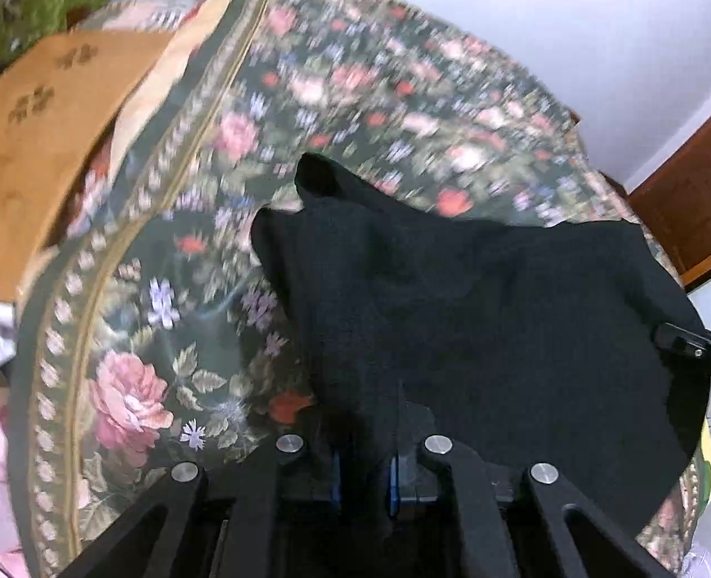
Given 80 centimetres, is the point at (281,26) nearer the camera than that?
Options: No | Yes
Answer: Yes
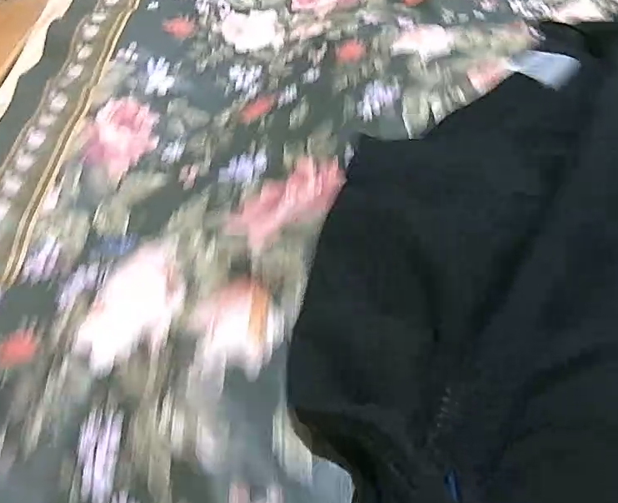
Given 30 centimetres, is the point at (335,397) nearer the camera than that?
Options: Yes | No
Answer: Yes
